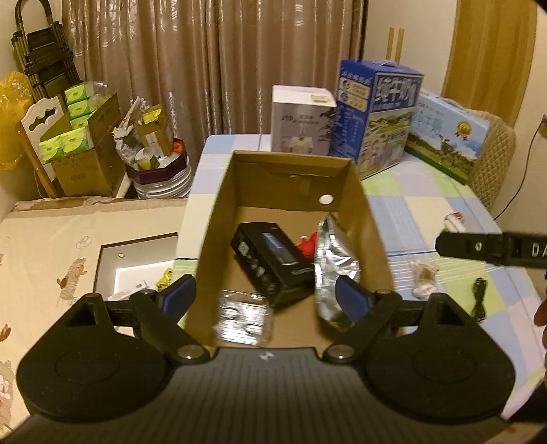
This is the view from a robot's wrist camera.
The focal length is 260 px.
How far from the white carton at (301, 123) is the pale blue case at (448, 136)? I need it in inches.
I get 18.6 in.
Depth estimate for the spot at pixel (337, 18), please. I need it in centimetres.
Approximately 107.3 cm.
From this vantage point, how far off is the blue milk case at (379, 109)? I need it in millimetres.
I'd say 475 mm.
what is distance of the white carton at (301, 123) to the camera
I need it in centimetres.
It's 52.1 cm away.
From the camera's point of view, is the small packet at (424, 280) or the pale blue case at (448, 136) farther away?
The pale blue case is more distant.
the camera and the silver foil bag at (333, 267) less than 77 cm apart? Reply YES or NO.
YES.
